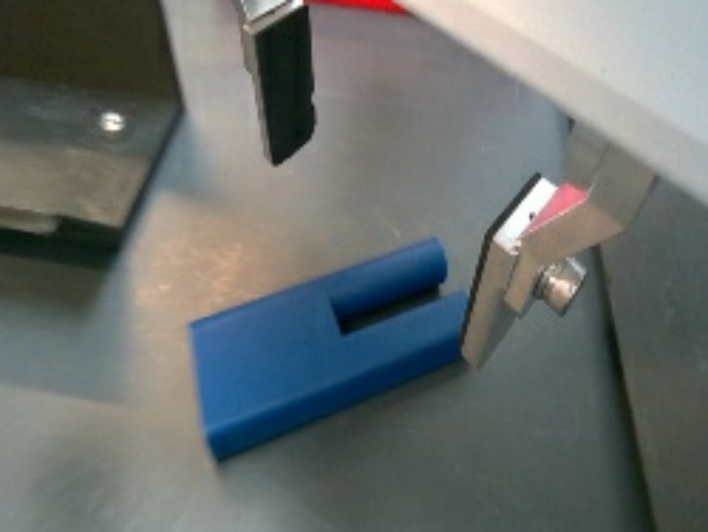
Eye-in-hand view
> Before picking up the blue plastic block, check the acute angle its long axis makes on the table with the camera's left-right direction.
21°
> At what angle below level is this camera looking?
47°
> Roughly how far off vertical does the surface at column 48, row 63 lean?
1°
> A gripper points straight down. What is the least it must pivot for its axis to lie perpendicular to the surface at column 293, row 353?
0°
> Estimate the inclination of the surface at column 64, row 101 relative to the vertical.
89°
